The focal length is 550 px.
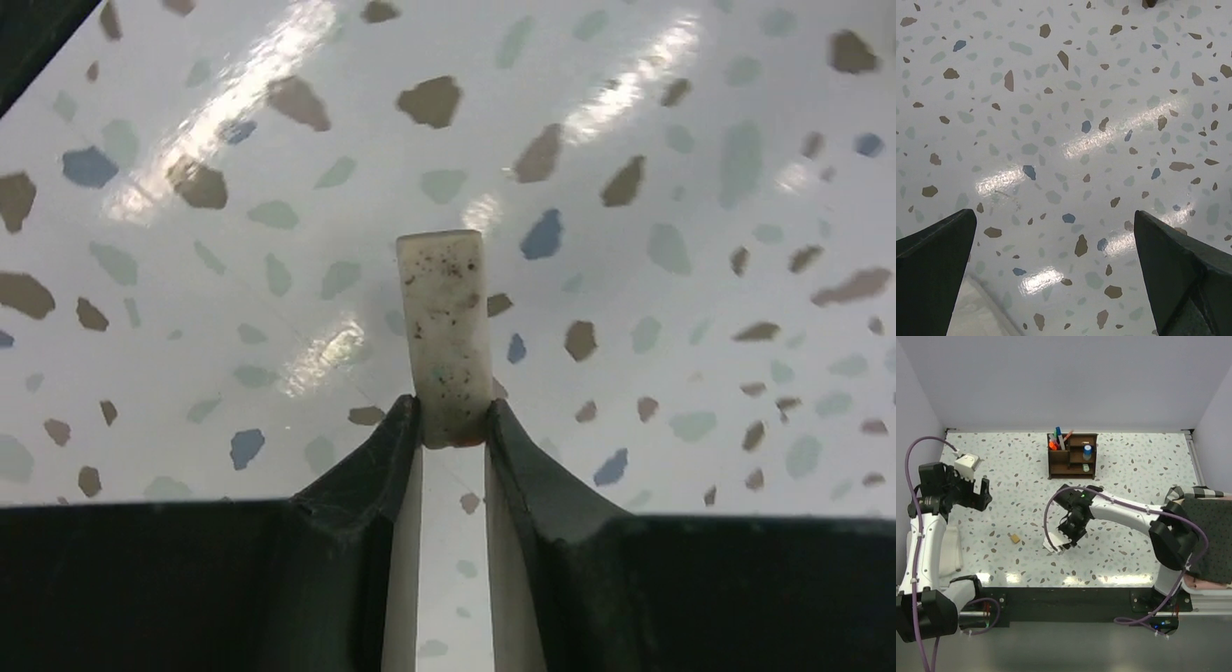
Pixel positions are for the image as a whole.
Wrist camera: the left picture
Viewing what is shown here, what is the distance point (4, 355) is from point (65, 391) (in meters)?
0.02

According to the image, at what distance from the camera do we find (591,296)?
0.20m

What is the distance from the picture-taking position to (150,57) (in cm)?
15.9

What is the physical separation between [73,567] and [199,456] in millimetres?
195

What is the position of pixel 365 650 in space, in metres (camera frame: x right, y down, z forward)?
(-0.009, 0.030, 0.054)

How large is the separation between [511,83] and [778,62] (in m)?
0.09

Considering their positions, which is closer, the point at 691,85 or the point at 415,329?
the point at 415,329

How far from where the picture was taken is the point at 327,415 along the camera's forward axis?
207 millimetres

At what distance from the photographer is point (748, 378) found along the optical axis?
8.58 inches

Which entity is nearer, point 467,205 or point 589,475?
point 467,205

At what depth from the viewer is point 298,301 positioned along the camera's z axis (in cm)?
19.0

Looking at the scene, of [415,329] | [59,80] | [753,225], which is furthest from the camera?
[753,225]

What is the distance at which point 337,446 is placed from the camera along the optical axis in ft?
0.70

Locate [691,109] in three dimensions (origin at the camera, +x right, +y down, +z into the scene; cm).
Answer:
(7.6, -7.7, 17.9)

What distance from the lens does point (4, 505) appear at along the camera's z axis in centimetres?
20.7

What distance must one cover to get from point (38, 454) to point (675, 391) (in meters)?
0.24

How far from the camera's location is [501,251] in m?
0.19
